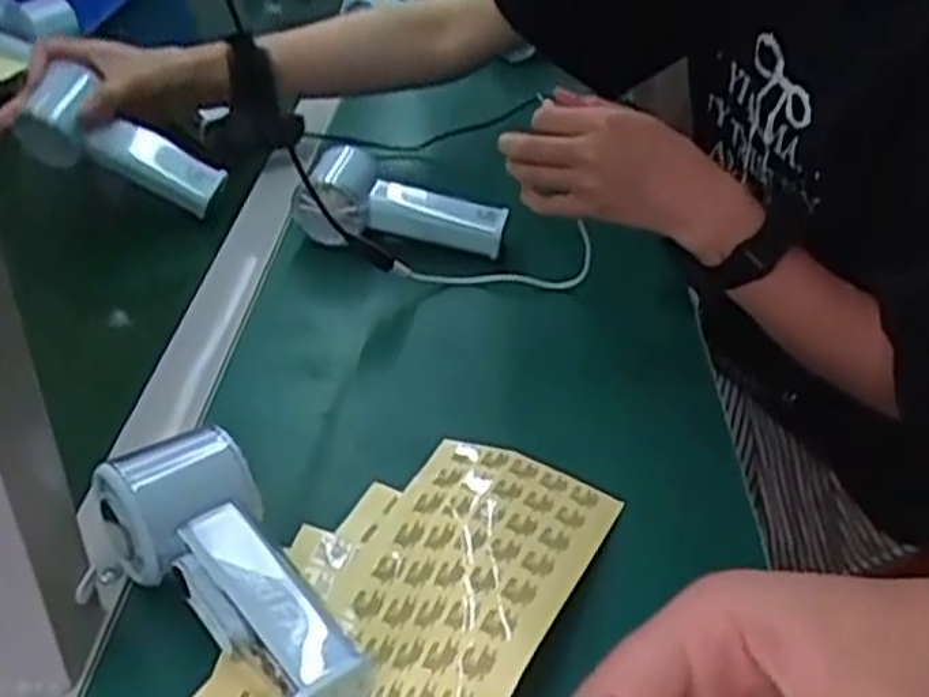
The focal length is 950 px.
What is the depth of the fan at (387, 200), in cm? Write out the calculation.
Edge pixels: (309, 178), (498, 254)
Actual size ≈ 15.0 cm
Apparent size = √((498 − 309)² + (254 − 178)²) = 204 px
Depth = focal length × actual size ÷ apparent size = 950 × 15.0 ÷ 204 = 69.9 cm
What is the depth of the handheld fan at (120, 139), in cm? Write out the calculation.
Edge pixels: (31, 94), (210, 208)
Actual size ≈ 16.3 cm
Apparent size = √((210 − 31)² + (208 − 94)²) = 212 px
Depth = focal length × actual size ÷ apparent size = 950 × 16.3 ÷ 212 = 73.0 cm
